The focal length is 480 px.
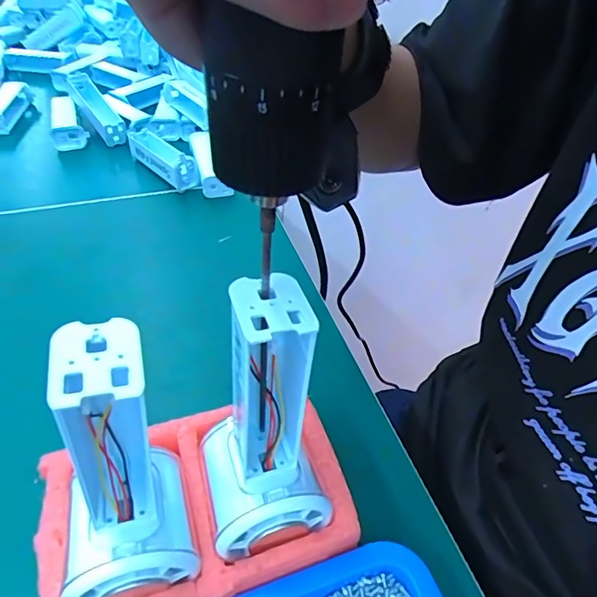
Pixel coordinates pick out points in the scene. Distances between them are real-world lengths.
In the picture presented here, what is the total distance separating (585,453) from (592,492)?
2.0cm

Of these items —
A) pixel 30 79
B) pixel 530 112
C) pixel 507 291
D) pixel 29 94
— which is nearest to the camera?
pixel 530 112

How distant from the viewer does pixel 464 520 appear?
31.3 cm

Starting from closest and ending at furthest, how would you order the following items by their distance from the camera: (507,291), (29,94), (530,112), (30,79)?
(530,112), (507,291), (29,94), (30,79)

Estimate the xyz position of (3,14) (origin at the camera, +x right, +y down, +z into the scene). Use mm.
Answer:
(-557, -536, 897)

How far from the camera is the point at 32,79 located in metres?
0.80

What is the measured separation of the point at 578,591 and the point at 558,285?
6.79 inches

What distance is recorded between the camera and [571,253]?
0.24 meters

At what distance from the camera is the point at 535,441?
0.27m

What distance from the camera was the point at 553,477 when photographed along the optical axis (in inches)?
10.45

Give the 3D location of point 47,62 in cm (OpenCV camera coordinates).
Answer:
(-40.9, -38.4, 77.5)

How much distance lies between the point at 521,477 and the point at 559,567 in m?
0.05

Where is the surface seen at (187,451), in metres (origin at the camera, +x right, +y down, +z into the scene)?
(-0.059, 0.082, 0.253)

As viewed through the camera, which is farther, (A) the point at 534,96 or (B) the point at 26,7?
(B) the point at 26,7

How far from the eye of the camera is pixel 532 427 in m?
0.27

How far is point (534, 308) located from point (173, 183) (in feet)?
1.29

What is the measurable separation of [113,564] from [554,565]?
24.3cm

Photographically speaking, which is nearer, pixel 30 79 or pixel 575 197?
pixel 575 197

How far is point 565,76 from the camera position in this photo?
236 mm

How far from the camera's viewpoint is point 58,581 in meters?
0.21

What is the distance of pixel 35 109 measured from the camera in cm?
69.3

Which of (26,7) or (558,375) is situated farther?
(26,7)

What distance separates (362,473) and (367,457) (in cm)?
1.1
